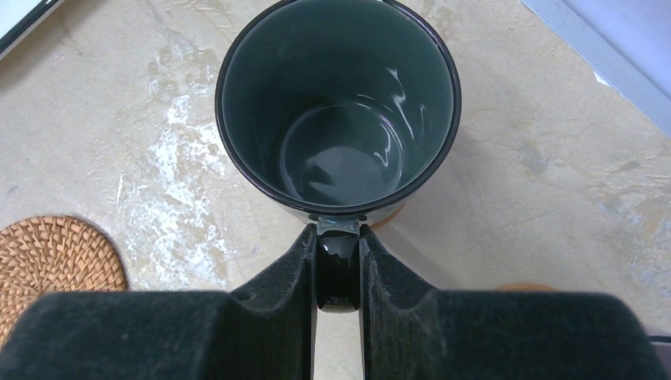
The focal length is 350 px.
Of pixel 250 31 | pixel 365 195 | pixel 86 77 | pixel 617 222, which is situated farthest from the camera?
pixel 86 77

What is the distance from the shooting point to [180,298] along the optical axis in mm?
34

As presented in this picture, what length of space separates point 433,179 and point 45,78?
0.891 feet

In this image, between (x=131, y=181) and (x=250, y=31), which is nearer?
(x=250, y=31)

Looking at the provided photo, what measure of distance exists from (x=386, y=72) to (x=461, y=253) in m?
0.122

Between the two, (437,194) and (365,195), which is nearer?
(365,195)

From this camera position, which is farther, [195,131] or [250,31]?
[195,131]

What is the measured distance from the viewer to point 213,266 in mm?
221

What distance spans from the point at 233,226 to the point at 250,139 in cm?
9.3

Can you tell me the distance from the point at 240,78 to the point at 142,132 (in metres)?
0.133

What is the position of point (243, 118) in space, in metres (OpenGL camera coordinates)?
(-0.040, 0.031, -0.140)

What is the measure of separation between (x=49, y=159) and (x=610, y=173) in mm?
368

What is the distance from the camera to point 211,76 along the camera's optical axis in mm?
229

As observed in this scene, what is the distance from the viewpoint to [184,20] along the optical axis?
232mm

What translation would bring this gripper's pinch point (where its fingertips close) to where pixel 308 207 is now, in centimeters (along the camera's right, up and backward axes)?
(-1.0, 1.1, 3.1)

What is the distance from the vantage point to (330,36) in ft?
0.489

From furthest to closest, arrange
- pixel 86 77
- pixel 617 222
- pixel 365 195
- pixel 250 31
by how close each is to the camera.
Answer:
pixel 86 77
pixel 617 222
pixel 365 195
pixel 250 31

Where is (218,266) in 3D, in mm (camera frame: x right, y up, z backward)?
(-80, -46, -221)

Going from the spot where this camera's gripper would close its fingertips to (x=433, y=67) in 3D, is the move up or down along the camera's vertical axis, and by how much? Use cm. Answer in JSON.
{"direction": "up", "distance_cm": 6.5}

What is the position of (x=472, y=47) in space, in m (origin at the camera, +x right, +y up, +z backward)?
(0.085, 0.096, -0.223)

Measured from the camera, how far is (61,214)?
0.747ft

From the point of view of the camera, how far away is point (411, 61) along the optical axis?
0.472 feet

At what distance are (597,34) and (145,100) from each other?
0.304 m

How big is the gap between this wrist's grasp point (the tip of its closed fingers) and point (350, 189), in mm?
39

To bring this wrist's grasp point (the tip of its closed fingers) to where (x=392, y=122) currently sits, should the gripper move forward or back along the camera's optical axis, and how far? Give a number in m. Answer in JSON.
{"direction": "forward", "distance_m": 0.028}

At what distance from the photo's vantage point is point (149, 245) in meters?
0.224

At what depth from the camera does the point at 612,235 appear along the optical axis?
212 millimetres
